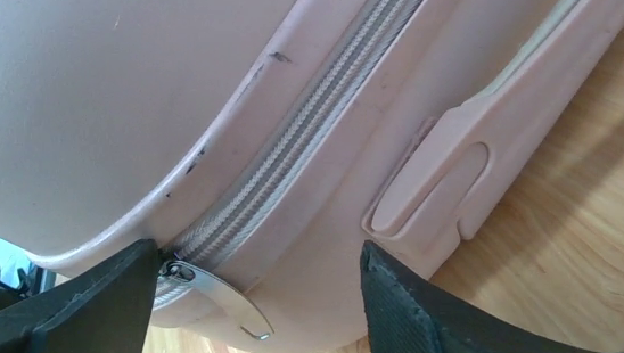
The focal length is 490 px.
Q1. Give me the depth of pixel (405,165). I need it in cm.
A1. Its depth is about 16.2 centimetres.

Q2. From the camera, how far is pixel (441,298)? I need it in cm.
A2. 9.8 centimetres or so.

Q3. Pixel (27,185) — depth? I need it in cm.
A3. Approximately 13.1 centimetres.

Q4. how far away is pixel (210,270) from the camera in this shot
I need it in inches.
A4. About 5.6 inches.

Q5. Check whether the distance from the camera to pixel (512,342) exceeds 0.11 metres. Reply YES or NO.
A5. NO.

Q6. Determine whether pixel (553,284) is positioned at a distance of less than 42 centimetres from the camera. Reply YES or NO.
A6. YES.

